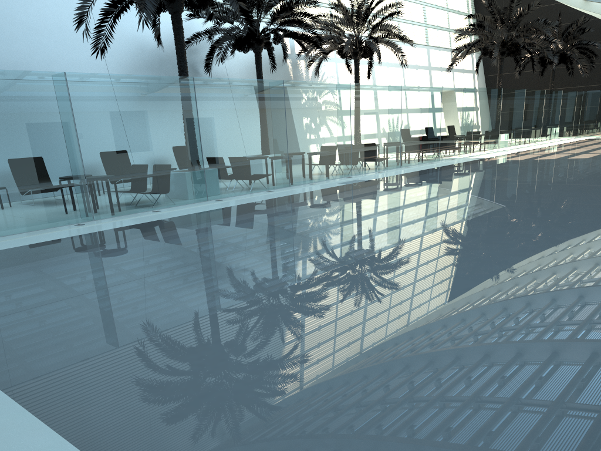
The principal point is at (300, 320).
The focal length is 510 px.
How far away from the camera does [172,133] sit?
36.0ft

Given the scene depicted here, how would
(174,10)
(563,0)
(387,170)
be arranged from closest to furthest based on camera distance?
(174,10) < (387,170) < (563,0)

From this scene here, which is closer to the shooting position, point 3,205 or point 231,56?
point 3,205

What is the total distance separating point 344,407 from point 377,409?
18 cm

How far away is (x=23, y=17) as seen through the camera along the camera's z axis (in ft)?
47.8

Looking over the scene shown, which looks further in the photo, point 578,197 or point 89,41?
point 89,41

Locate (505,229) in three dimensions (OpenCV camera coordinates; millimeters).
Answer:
(2917, -1295, 7298)

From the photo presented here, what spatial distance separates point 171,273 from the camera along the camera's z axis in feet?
19.8

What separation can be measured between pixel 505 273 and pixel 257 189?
29.3 ft

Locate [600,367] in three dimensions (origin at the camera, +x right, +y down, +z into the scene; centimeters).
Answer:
(188, 30, 322)

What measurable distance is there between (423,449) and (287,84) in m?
12.6

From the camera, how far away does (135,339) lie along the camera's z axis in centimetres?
411

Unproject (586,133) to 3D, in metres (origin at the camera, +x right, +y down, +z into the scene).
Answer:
(17.86, -11.68, 31.93)

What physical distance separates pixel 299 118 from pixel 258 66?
5576mm

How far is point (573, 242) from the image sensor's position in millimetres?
6345

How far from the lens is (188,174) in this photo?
451 inches

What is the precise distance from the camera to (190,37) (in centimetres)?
1859

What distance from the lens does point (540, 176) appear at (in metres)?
13.3

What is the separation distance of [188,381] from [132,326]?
1.30 meters

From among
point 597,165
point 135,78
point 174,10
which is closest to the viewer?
point 135,78

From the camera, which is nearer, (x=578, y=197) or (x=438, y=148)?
(x=578, y=197)

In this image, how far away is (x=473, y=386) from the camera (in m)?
3.08

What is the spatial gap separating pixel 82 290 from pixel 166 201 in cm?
608
